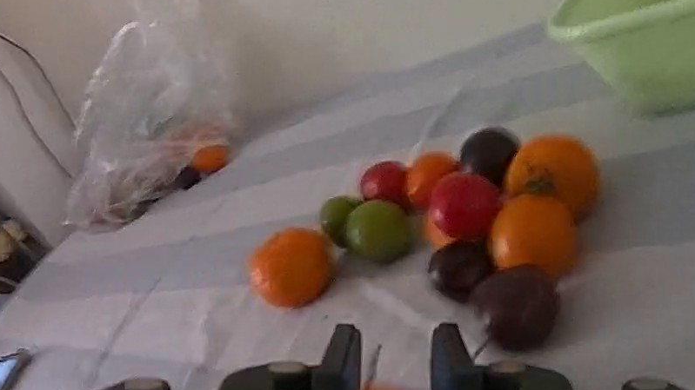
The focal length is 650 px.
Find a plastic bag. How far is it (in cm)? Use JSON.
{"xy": [156, 101], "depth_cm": 65.3}
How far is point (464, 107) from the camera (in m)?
0.41
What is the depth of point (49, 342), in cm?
48.2
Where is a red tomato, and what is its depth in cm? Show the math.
Location: (465, 203)
Edges: (449, 235), (477, 175)
Span in pixels = √((477 − 449)² + (235 − 175)²) = 66 px
Physical span ≈ 2.4 cm
Distance = focal length × physical span ÷ span in pixels = 650 × 2.4 ÷ 66 = 23.6 cm
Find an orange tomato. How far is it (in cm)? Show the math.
Location: (533, 230)
Edges: (491, 228), (576, 240)
Span in pixels = √((576 − 491)² + (240 − 228)²) = 86 px
Physical span ≈ 3.0 cm
Distance = focal length × physical span ÷ span in pixels = 650 × 3.0 ÷ 86 = 22.7 cm
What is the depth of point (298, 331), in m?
0.29
